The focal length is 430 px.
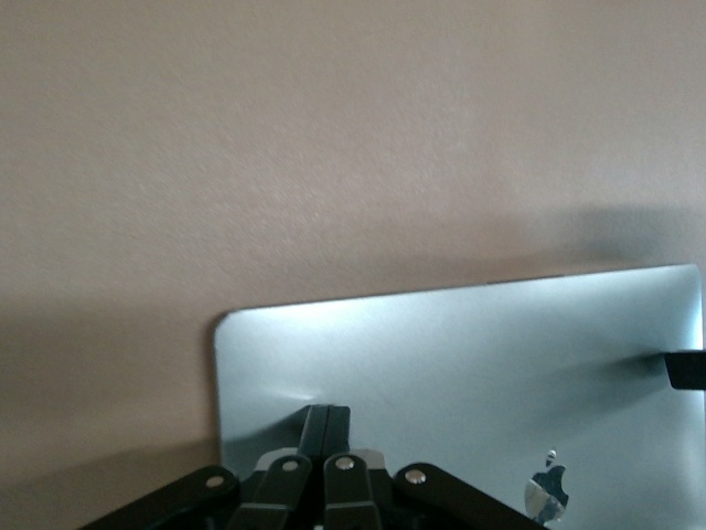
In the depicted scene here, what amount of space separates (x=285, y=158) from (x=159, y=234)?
0.053 m

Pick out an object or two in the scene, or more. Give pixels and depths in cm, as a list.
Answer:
- lid (464,354): 19.6 cm

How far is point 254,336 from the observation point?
0.153 metres

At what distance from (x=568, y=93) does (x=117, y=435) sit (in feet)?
0.860

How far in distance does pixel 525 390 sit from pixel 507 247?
2.81 inches

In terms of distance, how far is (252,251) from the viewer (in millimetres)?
157

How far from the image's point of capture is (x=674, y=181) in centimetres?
27.8

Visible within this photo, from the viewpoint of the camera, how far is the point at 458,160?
0.652ft

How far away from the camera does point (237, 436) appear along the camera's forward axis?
0.151 m

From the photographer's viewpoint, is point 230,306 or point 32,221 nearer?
point 32,221

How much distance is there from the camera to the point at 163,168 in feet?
0.469

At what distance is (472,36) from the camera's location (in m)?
0.201

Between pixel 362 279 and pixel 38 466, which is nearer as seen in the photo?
pixel 38 466

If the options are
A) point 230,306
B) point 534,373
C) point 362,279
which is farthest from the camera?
point 534,373

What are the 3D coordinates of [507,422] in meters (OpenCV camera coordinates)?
(0.074, 0.074, 0.207)

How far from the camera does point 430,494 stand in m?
0.102

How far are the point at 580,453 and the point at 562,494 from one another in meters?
0.024

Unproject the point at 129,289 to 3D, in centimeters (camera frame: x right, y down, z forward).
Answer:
(-7.4, 0.7, 13.9)
